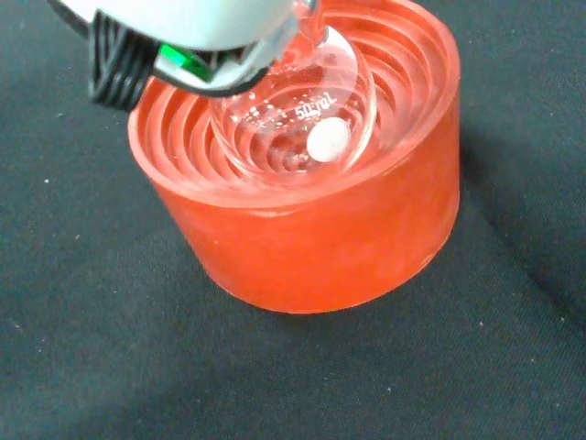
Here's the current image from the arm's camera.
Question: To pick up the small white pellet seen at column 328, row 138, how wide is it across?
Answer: Around 1.1 cm.

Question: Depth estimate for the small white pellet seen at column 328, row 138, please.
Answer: Around 14.7 cm.

